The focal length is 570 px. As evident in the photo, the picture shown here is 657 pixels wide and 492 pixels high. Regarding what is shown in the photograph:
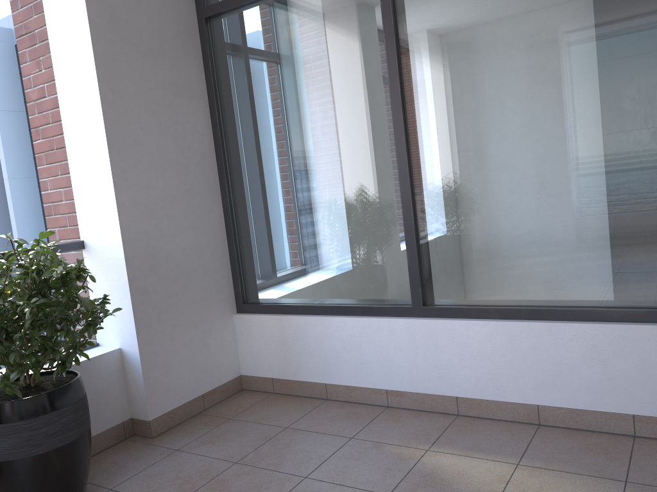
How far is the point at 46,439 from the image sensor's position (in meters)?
2.27

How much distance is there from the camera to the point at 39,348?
7.76ft

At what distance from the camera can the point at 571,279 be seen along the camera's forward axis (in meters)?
2.58

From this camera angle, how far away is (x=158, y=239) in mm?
3174

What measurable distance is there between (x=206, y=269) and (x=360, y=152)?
119cm

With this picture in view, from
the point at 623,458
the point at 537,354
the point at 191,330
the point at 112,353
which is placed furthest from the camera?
the point at 191,330

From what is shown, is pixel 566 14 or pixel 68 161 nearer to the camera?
pixel 566 14

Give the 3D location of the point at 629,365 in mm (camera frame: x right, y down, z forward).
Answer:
(1297, 515, 2450)

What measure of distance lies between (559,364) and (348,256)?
1219mm

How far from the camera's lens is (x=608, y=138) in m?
2.42

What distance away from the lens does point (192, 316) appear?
336cm

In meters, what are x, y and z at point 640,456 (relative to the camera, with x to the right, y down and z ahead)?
(1.27, 0.86, 2.31)

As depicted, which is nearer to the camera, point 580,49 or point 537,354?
point 580,49

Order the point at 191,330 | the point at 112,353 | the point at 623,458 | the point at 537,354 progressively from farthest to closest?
the point at 191,330, the point at 112,353, the point at 537,354, the point at 623,458

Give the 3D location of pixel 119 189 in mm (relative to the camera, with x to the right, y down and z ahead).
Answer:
(-1093, -293, 2970)

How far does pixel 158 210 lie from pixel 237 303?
834mm

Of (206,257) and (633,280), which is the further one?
(206,257)

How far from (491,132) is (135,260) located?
1931 millimetres

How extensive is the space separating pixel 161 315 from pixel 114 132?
1.01m

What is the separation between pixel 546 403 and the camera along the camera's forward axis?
105 inches

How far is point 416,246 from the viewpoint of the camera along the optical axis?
9.67ft

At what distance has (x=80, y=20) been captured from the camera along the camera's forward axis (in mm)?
2893

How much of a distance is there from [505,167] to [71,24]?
2.31m
